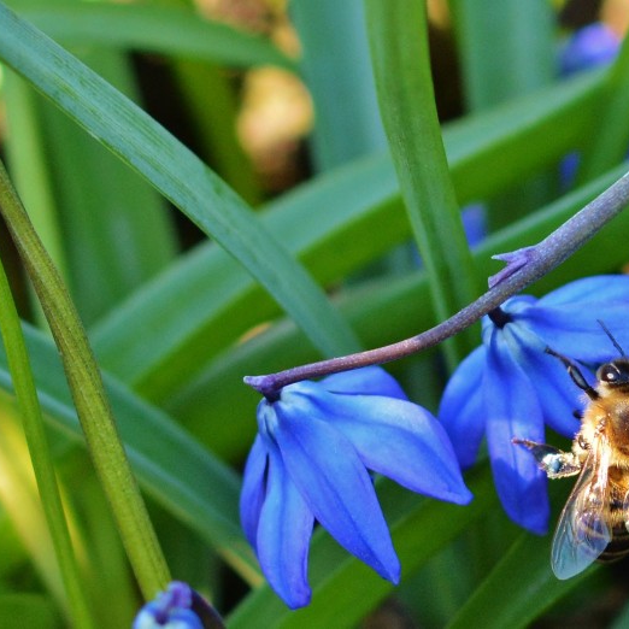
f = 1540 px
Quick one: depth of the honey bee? About 3.5 inches
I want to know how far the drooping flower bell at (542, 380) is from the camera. About 3.6 inches
